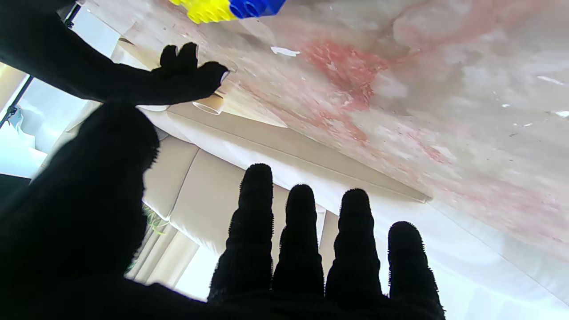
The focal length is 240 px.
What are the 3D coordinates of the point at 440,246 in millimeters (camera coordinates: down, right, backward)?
(149, 274, -432)

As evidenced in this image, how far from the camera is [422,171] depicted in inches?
13.20

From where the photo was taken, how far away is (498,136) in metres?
0.173

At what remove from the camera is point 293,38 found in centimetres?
20.3

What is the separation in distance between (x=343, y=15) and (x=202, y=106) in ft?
2.168

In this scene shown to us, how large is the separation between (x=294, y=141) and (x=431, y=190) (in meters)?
0.309

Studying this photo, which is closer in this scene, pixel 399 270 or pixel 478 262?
pixel 399 270

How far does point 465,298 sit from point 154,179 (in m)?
0.747

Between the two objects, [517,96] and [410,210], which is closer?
[517,96]

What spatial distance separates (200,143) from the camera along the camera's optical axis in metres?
0.667

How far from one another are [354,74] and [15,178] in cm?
321.4

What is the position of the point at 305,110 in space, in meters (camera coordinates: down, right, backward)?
(-0.083, 0.027, -0.373)

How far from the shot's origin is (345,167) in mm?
526

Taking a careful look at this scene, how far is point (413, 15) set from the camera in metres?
0.122

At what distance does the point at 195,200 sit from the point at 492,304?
623 millimetres

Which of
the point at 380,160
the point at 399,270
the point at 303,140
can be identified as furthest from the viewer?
the point at 303,140

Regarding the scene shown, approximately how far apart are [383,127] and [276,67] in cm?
13.8

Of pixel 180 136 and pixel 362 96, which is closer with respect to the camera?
pixel 362 96

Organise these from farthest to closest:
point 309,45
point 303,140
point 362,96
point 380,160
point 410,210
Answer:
1. point 303,140
2. point 410,210
3. point 380,160
4. point 362,96
5. point 309,45

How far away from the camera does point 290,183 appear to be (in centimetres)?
55.9

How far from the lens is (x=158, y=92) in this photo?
0.209m

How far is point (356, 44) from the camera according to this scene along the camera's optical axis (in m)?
0.167

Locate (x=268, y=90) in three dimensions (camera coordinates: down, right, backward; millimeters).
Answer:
(-117, -31, -388)
